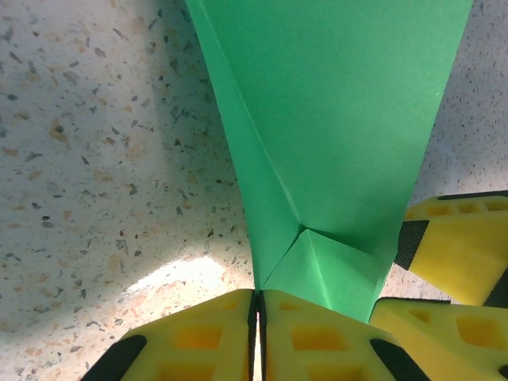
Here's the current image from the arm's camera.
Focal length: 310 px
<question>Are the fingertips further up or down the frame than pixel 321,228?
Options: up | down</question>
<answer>down</answer>
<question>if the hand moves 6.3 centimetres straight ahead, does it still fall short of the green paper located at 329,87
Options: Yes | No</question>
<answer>No</answer>
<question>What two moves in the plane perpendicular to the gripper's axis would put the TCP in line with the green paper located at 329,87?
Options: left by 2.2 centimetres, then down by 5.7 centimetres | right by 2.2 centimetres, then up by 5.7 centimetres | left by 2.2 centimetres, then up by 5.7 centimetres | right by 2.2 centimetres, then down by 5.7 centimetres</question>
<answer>right by 2.2 centimetres, then up by 5.7 centimetres</answer>
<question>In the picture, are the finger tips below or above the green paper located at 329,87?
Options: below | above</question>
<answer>below</answer>
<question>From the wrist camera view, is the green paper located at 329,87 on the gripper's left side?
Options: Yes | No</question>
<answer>No</answer>
